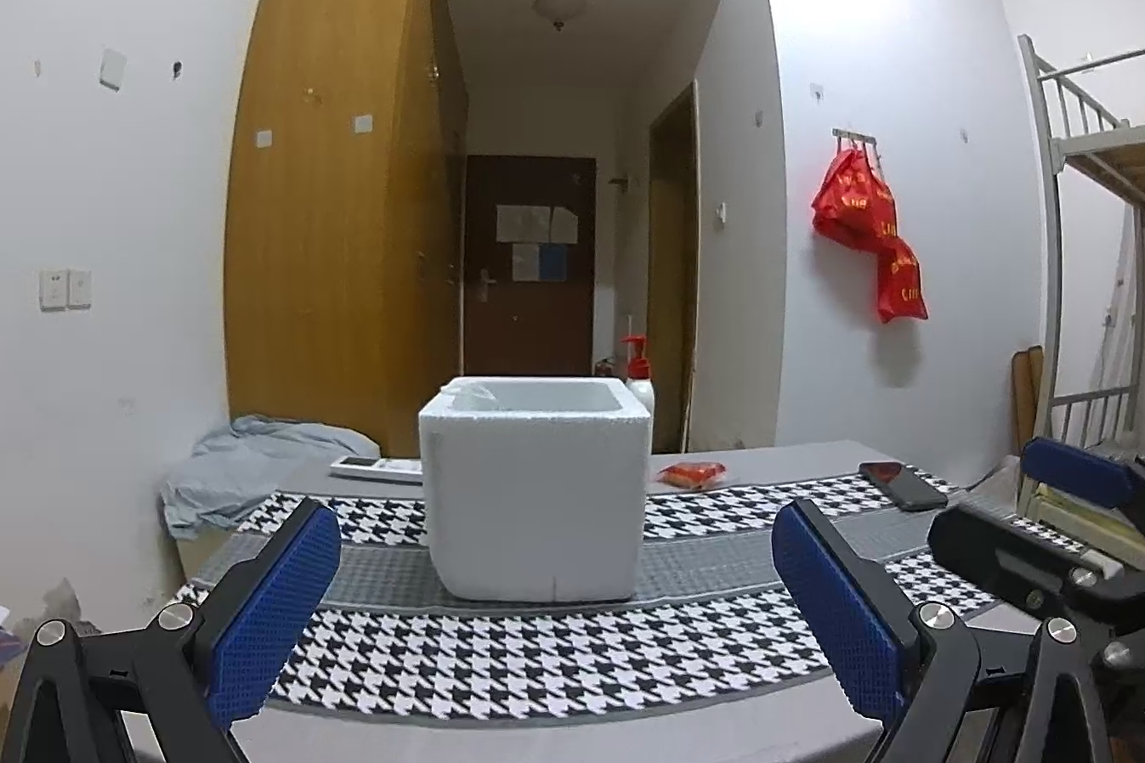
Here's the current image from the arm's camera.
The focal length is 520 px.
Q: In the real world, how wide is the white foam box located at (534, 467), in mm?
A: 170 mm.
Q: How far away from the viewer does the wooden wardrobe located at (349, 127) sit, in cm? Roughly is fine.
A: 149 cm.
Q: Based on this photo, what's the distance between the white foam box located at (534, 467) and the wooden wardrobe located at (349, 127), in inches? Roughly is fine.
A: 60 in.
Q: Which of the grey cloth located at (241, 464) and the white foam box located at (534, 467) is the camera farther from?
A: The grey cloth.
